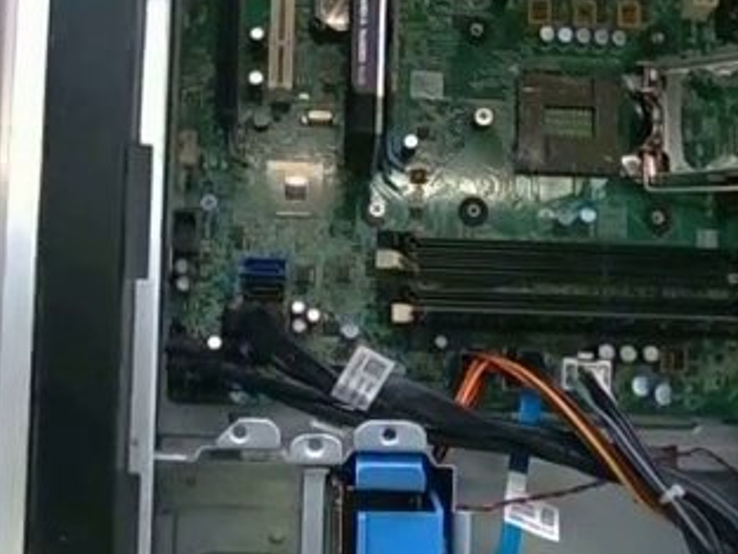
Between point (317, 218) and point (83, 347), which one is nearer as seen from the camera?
point (83, 347)

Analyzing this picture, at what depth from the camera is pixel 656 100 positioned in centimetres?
39.1

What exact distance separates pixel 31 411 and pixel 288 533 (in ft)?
0.602

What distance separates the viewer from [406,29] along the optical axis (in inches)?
15.63

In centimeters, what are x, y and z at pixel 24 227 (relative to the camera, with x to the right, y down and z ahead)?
(-14.3, -2.0, 38.9)

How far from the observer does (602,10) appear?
1.318 feet

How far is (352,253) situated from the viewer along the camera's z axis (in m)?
0.377

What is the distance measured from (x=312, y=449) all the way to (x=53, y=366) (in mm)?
64

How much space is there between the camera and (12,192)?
39.2 centimetres

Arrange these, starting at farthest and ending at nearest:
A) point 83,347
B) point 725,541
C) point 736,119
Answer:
point 736,119 → point 725,541 → point 83,347

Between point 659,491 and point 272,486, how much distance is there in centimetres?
14.9

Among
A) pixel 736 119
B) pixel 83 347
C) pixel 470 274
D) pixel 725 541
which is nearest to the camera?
pixel 83 347

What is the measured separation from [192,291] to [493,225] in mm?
123

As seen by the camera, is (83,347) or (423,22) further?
(423,22)

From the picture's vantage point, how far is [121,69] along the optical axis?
22.0 cm

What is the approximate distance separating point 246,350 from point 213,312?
3.8 cm

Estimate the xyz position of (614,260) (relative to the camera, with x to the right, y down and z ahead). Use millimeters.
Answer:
(97, -6, 376)

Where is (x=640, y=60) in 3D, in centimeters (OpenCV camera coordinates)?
(11.1, -8.7, 39.8)

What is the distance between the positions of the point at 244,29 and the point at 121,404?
0.219 meters

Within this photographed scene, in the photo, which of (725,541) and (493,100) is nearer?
(725,541)

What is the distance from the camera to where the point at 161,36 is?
23.0cm

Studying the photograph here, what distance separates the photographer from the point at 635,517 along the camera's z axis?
1.257ft

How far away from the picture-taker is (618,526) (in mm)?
382
